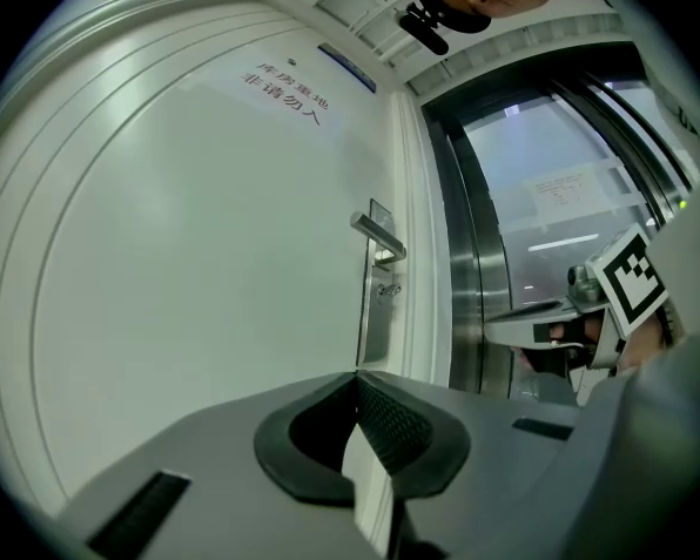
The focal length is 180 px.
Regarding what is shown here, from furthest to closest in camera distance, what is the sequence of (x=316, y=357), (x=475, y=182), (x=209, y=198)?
(x=475, y=182), (x=316, y=357), (x=209, y=198)

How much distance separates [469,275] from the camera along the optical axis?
539 mm

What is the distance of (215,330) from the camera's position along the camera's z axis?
15.6cm

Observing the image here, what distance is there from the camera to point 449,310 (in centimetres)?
50.2

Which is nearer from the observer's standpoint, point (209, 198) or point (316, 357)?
point (209, 198)

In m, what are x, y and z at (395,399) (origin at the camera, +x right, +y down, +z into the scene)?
(0.020, 0.054, 0.069)

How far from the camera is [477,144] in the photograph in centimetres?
70.1

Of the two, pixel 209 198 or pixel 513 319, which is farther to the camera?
pixel 209 198

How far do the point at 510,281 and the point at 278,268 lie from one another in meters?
0.733

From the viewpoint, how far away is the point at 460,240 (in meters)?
0.585

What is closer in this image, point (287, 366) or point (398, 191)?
point (287, 366)

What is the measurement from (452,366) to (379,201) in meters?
0.527

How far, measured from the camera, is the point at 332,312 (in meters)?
0.258

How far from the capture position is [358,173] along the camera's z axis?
349 millimetres

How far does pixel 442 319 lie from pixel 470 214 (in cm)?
52.3

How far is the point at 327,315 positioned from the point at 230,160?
0.252 metres

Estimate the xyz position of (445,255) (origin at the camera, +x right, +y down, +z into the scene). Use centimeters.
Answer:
(31.7, -8.4, 54.4)

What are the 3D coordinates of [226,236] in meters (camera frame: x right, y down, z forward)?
(-0.141, -0.050, 0.176)

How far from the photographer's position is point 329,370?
237 mm

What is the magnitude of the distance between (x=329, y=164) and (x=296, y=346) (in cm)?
31.2

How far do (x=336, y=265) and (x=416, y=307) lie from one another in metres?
0.195

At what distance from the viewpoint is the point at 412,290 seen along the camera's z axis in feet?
1.180

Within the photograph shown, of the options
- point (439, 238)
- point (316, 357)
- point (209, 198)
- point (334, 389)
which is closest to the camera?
point (334, 389)
